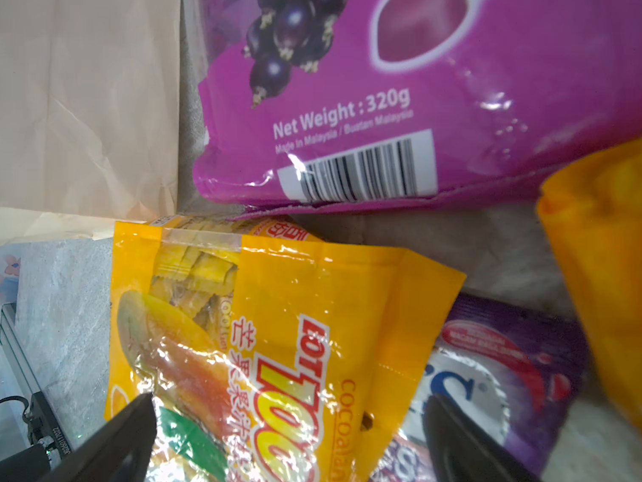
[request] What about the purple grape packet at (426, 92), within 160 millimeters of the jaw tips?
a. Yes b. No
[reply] a
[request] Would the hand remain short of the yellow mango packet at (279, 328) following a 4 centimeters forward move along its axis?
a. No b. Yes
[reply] a
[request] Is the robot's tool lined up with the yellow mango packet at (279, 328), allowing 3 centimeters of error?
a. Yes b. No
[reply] a
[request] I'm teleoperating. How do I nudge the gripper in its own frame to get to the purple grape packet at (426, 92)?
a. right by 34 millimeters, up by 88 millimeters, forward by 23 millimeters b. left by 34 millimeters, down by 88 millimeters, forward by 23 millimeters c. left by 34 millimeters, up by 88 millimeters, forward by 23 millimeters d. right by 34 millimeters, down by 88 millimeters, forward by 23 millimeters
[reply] a
